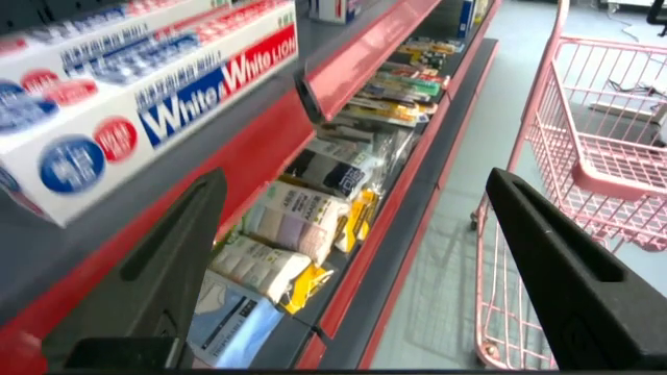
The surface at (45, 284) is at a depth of 140 mm.
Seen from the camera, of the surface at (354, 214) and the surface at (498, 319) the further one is the surface at (498, 319).
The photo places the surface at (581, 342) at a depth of 77 mm.
